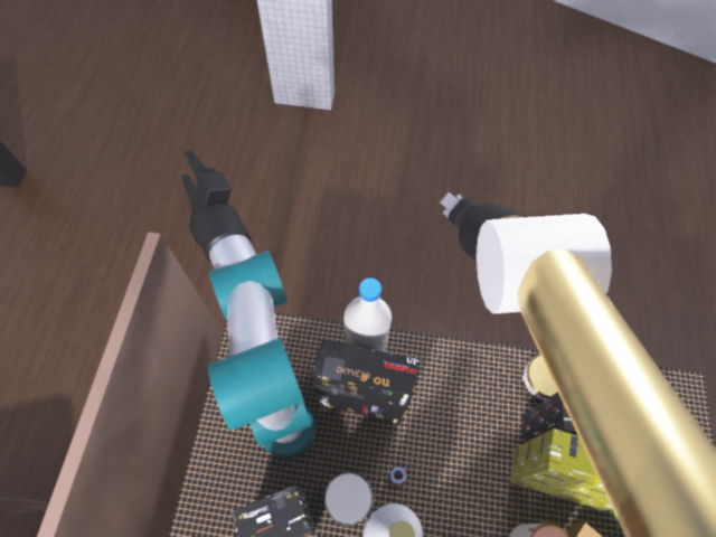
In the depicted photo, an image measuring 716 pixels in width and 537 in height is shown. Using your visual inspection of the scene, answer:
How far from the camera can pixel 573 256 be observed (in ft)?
1.587

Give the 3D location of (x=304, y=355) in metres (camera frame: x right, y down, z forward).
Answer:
(-0.102, 0.166, 1.027)

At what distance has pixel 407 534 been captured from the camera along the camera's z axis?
62.4cm

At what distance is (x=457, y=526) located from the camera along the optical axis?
901mm

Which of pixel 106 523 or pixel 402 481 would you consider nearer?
pixel 106 523

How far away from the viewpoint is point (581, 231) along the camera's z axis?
0.498 m

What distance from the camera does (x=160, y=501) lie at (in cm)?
101.1

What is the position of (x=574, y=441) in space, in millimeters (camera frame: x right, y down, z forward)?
(309, 247, 768)

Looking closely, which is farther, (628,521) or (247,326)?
(247,326)

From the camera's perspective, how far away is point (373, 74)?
7.700 ft

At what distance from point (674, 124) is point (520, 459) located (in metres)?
1.941

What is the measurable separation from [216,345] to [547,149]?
1.590 m

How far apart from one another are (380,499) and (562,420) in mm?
338

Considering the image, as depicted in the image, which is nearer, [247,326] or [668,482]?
[668,482]

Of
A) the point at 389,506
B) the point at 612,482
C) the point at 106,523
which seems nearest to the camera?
the point at 612,482

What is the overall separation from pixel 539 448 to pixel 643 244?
57.48 inches

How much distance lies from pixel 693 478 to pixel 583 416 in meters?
0.079

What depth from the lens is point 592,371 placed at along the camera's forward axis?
14.60 inches

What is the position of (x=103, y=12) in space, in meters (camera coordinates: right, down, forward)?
(-1.179, -1.184, 2.489)

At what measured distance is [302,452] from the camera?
93.8 centimetres

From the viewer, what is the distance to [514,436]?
3.171 feet

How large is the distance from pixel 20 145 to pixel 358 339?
77.13 inches

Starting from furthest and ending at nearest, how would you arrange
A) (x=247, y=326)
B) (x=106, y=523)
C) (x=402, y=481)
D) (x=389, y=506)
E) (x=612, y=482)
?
(x=402, y=481) → (x=106, y=523) → (x=389, y=506) → (x=247, y=326) → (x=612, y=482)
